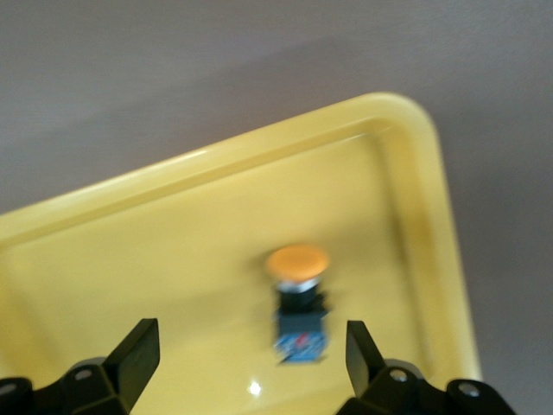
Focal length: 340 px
Query: Distance between the yellow-orange cap located at [296, 263] and the yellow tray located at [168, 241] please
Give it in cm. Leave out the unit.
Result: 9.3
Query: the yellow-orange cap how wide
Give it in cm. Leave out the unit.
Result: 4.2
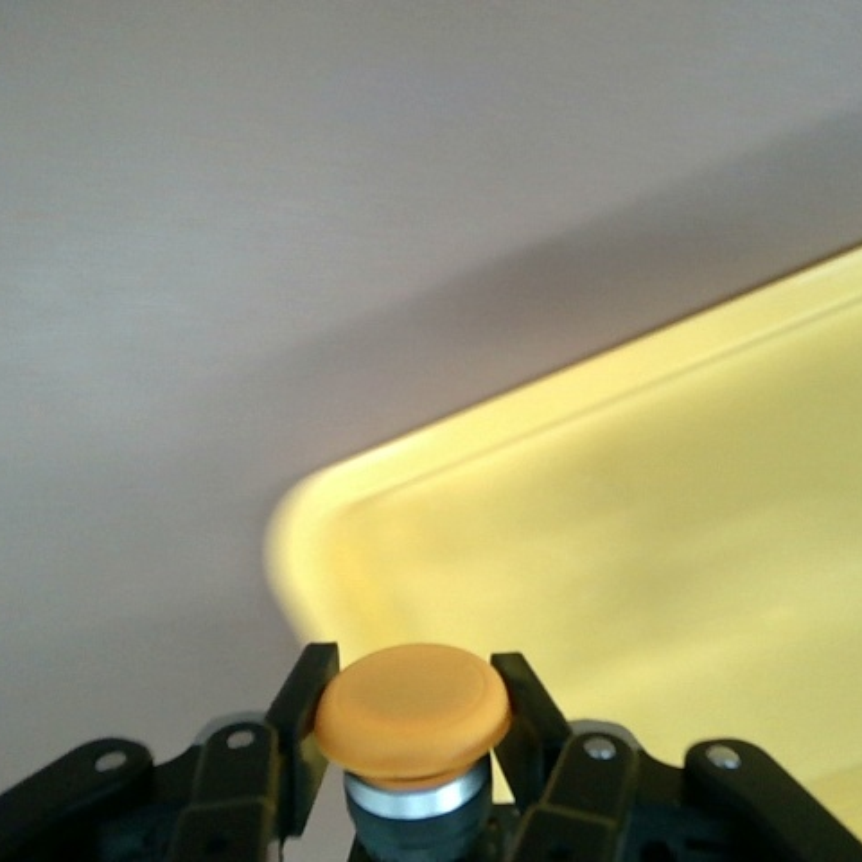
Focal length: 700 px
Query: Distance between the yellow tray located at [755, 525] and the yellow-orange cap located at [415, 710] please
Give it in cm. Leave out the unit.
Result: 18.5
